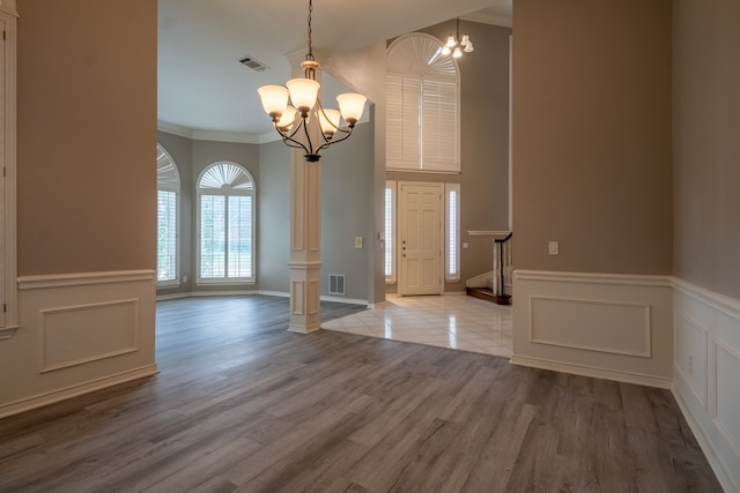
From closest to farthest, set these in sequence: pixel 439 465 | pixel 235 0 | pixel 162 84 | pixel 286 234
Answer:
1. pixel 439 465
2. pixel 235 0
3. pixel 162 84
4. pixel 286 234

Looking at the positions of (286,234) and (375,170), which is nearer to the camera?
(375,170)

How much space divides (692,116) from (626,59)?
0.96 metres

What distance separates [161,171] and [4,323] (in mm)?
5798

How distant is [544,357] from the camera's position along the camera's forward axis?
3514 mm

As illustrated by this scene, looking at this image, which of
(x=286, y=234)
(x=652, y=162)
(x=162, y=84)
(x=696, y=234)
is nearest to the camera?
(x=696, y=234)

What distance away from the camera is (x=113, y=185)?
3.03 meters

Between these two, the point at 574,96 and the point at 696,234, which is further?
the point at 574,96

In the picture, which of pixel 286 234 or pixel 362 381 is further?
pixel 286 234

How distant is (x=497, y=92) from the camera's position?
329 inches

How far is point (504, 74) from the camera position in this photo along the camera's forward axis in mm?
8414

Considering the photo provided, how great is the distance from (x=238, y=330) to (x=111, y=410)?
7.66 feet

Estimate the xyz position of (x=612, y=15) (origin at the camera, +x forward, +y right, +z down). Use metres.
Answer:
(3.20, 2.10, -2.00)

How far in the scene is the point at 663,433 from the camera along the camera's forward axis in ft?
7.64

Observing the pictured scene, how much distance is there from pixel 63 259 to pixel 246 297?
5.31m

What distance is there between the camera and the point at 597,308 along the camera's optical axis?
3.29m

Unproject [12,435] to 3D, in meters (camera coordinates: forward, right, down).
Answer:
(2.25, -2.18, 1.16)

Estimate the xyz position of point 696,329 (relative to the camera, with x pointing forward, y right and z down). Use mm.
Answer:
(2416, 2136, 544)

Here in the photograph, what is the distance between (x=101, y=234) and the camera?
2.97 metres

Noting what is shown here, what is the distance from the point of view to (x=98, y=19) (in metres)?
2.90

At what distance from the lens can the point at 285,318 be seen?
575 cm

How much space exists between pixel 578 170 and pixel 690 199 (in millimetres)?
927

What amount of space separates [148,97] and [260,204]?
525 cm
